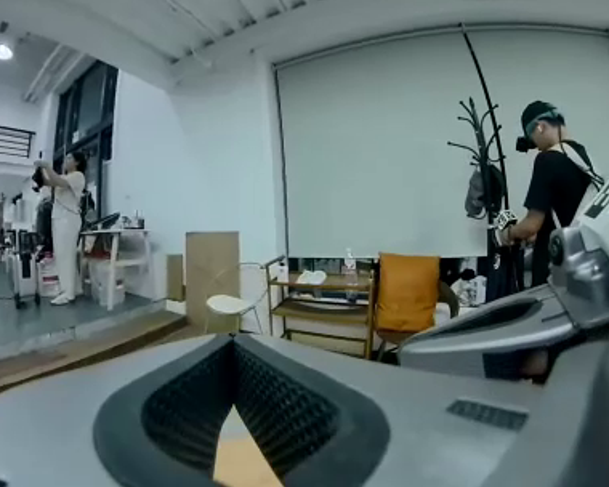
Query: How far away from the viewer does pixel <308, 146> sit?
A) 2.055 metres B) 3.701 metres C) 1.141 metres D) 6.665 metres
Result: A)
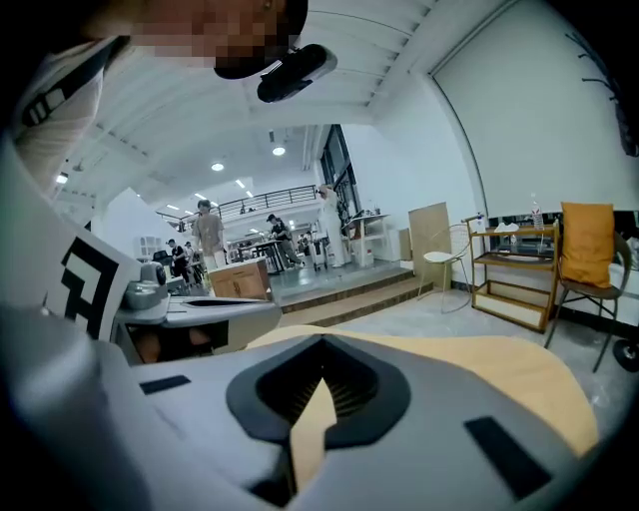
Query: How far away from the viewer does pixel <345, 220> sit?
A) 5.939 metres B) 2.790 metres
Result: B)
